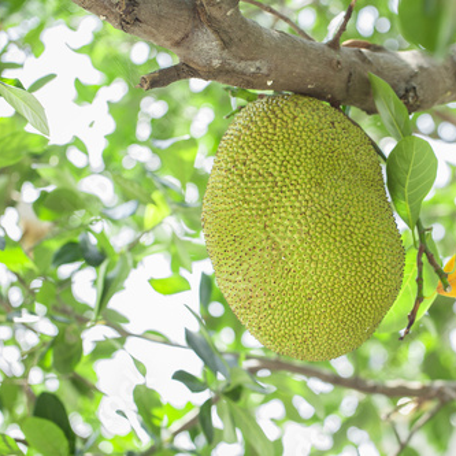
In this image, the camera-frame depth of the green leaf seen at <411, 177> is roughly 110.6 centimetres.
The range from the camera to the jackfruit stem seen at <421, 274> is 115.0 centimetres.
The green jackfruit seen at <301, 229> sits 107.0 centimetres from the camera.
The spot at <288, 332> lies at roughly 109.0 centimetres from the camera.
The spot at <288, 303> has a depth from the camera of 107.3 centimetres.
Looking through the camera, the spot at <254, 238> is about 108.8 centimetres away.
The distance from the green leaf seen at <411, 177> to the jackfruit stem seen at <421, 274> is 13.4 centimetres.
